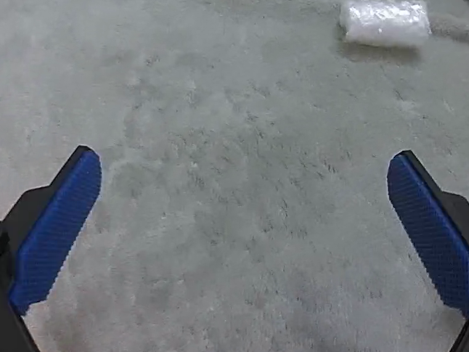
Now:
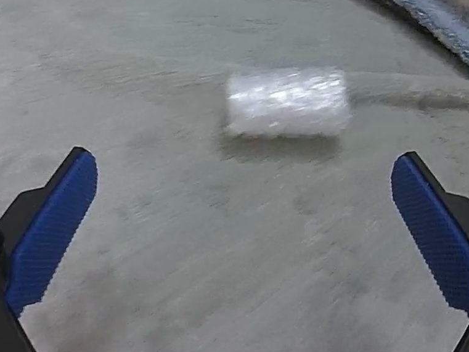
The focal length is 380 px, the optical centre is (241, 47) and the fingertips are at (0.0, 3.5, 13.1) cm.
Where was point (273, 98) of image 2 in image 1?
[378, 13]
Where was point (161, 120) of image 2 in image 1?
[287, 30]
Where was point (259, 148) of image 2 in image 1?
[365, 53]
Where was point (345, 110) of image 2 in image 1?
[427, 26]
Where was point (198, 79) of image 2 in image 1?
[313, 4]
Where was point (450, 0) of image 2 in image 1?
out of view
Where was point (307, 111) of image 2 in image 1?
[403, 23]
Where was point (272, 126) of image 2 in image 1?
[378, 32]
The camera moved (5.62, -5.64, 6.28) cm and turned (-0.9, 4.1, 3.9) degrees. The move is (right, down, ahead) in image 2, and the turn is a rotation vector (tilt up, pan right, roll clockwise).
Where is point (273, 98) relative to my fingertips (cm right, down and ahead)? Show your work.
Same point in image 1: (378, 13)
Lens distortion: small
With the camera's turn undone = (378, 13) rotated by (0.9, -4.1, -3.9) degrees = (345, 0)
Parallax in y = 0 − 98 = -98 px
Pixels from centre = 0 − 47 = -47 px
Depth = (focal length × move down − pixels from centre × move ahead) / parallax = (380 × (-5.64) − (-47) × 6.28) / (-98) = (-2143.2 − (-295.16)) / (-98) = -1848.04 / (-98) = 18.9 cm
Right of the camera = (x − centre x) × depth / focal length = (273 − 241) × 18.9 / 380 = 1.6 cm
Down from the camera = (y − centre y) × depth / focal length = (98 − 47) × 18.9 / 380 = 2.5 cm
Offset = (right, down, depth) − fingertips = (1.6, 2.5, 18.9) − (0.0, 3.5, 13.1) = (1.6, -1.0, 5.8) cm
If I closed now, would that point be between the fingertips? no
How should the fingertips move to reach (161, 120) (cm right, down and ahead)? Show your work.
Same point in image 1: (287, 30)
Lens distortion: small
With the camera's turn undone = (287, 30) rotated by (0.9, -4.1, -3.9) degrees = (258, 22)
Parallax in y = 22 − 120 = -98 px
Pixels from centre = 22 − 47 = -25 px
Depth = (focal length × move down − pixels from centre × move ahead) / parallax = (380 × (-5.64) − (-25) × 6.28) / (-98) = (-2143.2 − (-157)) / (-98) = -1986.2 / (-98) = 20.3 cm
Right of the camera ≈ -4.4 cm
Down from the camera ≈ 4.0 cm
Offset = (right, down, depth) − fingertips = (-4.4, 4.0, 20.3) − (0.0, 3.5, 13.1) = (-4.4, 0.5, 7.2) cm
If I closed now, would that point be between the fingertips? no
